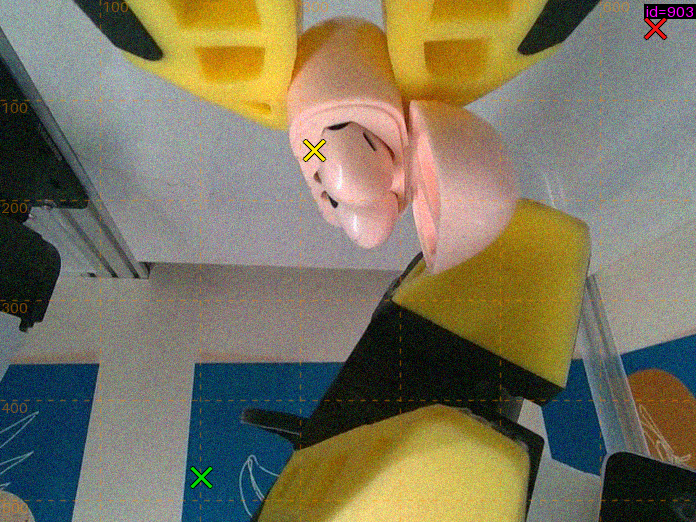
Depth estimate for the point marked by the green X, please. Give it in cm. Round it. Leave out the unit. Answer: 54
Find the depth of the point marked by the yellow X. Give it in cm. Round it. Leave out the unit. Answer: 7
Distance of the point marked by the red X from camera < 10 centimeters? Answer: no
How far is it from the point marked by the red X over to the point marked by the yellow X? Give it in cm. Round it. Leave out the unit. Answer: 33
